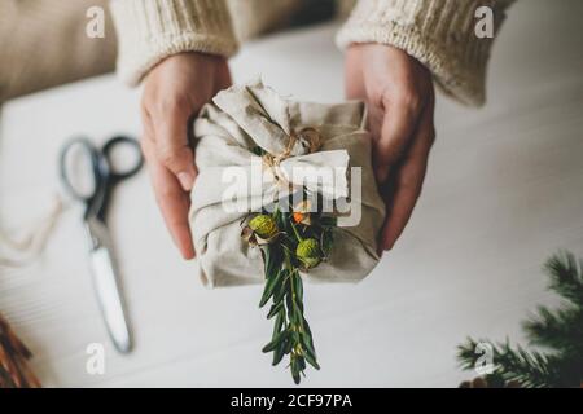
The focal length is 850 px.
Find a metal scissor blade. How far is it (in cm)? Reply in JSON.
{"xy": [108, 286], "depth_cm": 78.3}
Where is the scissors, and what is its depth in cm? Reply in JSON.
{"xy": [99, 224], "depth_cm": 80.7}
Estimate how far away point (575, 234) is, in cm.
78.0
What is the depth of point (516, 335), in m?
0.772
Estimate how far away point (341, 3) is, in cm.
95.3
